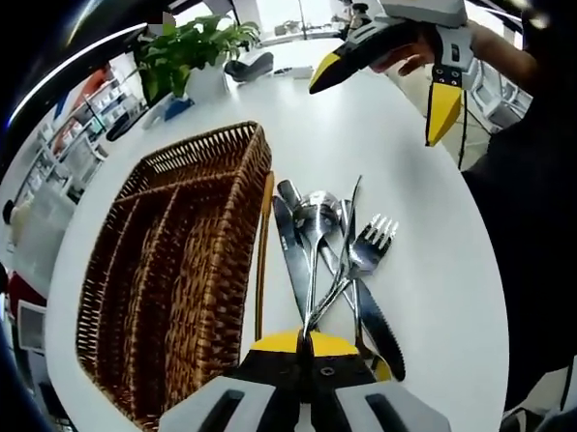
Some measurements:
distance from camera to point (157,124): 57.9 cm
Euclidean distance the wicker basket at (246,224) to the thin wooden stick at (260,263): 3.8 cm
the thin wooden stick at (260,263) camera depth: 18.4 cm
